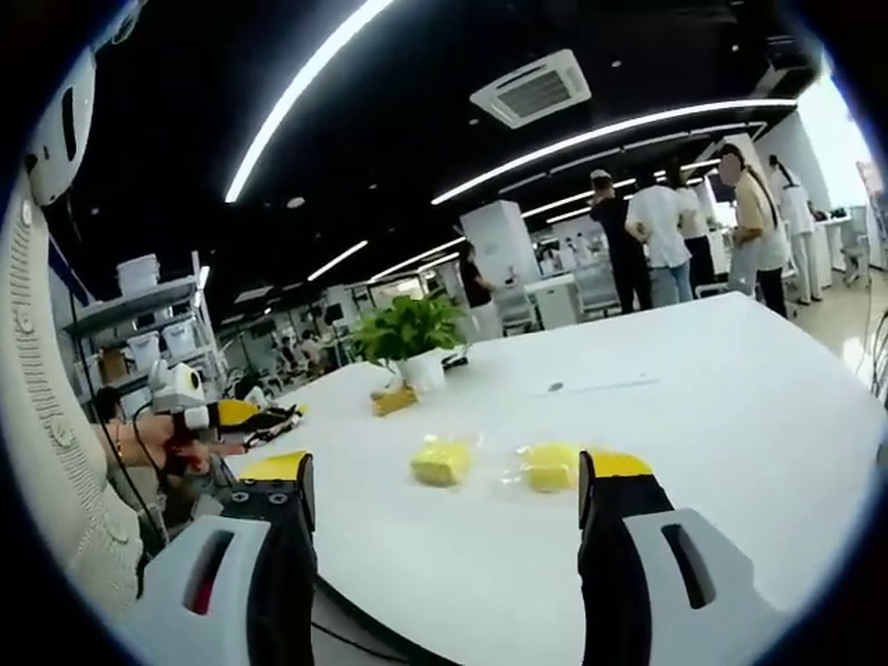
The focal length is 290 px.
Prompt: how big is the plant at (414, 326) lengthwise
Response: 34.9 centimeters

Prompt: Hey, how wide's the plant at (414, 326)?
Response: 18.8 centimeters

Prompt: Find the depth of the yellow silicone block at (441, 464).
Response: 42.8 centimeters

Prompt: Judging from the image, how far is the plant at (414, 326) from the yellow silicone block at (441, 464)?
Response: 52.4 centimeters

